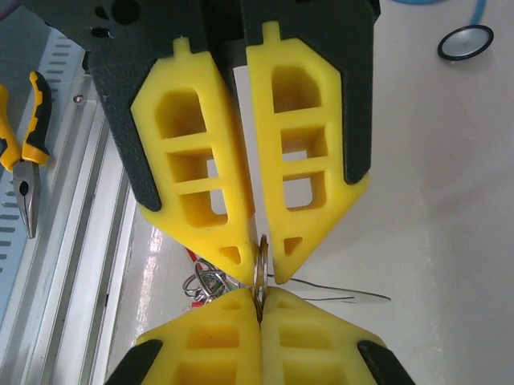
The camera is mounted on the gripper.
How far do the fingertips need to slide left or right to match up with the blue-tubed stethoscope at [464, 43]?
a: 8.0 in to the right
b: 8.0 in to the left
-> a
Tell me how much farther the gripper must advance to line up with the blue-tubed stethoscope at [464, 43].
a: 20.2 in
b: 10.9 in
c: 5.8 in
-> b
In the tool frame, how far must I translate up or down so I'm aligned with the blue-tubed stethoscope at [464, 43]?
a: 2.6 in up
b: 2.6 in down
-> a
